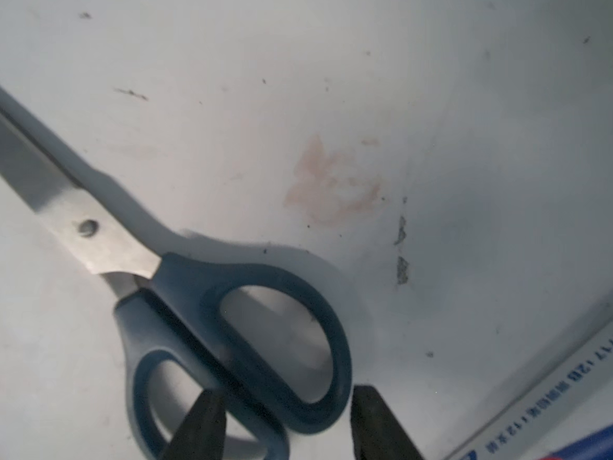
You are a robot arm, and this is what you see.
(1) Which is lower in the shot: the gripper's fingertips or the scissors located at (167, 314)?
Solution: The gripper's fingertips
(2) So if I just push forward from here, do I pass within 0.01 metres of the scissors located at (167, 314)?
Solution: No
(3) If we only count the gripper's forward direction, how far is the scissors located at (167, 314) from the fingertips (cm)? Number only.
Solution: 1.8
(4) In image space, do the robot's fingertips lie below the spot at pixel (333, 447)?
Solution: No
